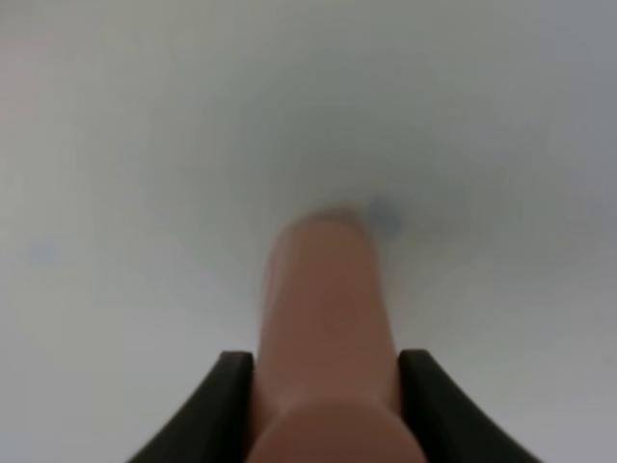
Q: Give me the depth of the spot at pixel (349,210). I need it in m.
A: approx. 0.162 meters
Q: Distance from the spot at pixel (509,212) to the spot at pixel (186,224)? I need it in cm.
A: approx. 9.0 centimeters
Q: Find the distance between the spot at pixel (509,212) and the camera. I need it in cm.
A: approx. 16.4 centimeters
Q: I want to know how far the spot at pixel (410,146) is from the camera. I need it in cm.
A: approx. 15.6 centimeters
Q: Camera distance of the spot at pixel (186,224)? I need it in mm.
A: approx. 162 millimeters
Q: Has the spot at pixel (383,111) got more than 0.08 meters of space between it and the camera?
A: yes
